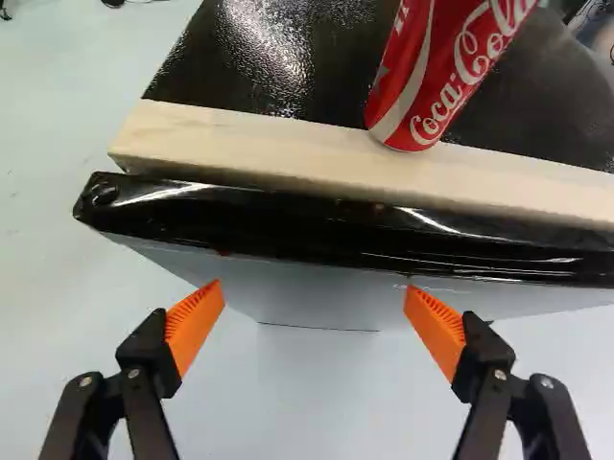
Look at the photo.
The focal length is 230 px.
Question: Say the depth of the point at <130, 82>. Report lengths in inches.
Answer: 48.9 in

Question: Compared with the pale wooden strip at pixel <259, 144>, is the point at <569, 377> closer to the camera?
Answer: No

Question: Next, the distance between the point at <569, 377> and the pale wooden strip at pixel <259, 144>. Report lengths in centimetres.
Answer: 144.8 cm

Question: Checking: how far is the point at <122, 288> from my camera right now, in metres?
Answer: 0.818 m

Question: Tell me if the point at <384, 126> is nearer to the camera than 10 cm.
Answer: No

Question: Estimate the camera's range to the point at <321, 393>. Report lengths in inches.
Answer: 30.3 in

